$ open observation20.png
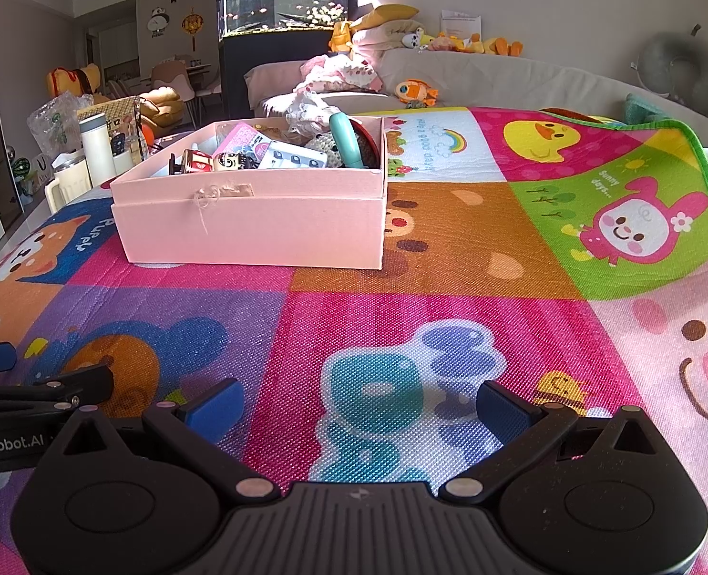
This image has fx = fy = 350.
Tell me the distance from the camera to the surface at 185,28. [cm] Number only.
374.1
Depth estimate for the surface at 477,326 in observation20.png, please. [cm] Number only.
19.1
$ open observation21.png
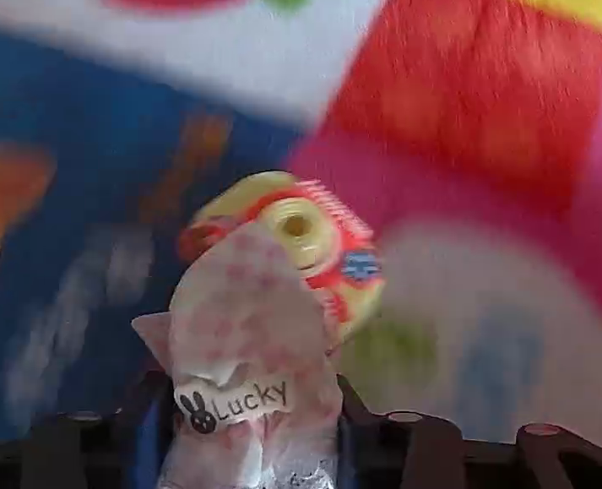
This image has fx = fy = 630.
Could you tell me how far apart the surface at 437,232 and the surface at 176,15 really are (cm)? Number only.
15.0
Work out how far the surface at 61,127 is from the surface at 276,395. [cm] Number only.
15.6
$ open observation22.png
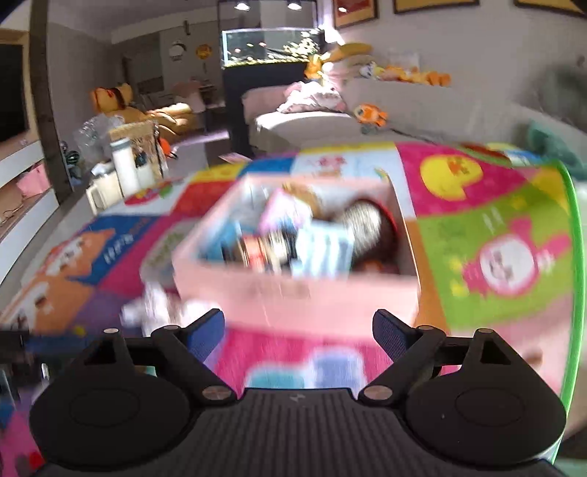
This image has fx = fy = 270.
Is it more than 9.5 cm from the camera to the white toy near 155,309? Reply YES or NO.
YES
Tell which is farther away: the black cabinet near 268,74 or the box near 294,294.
black cabinet
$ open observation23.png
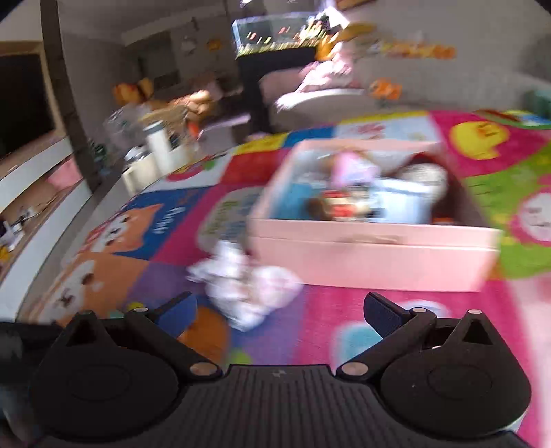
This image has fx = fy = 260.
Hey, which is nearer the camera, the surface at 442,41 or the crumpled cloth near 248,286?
crumpled cloth near 248,286
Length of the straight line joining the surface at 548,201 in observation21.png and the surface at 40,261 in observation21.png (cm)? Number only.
17.2
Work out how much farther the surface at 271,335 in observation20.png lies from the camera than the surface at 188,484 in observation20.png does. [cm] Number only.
13.4
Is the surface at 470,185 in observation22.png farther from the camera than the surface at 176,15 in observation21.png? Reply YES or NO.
YES
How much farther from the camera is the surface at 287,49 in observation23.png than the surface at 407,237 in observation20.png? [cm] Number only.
163.7
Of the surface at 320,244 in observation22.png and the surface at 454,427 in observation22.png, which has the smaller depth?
surface at 454,427 in observation22.png
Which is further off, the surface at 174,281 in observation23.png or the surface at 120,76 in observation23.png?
surface at 120,76 in observation23.png
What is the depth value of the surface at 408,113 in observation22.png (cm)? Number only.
120.8
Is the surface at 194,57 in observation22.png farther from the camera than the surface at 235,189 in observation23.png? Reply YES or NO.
YES
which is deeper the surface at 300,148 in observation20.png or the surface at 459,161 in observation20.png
surface at 459,161 in observation20.png
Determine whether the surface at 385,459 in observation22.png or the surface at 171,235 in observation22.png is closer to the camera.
surface at 385,459 in observation22.png
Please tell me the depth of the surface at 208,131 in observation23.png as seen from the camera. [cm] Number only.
142.6
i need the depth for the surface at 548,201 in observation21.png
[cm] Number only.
20.6
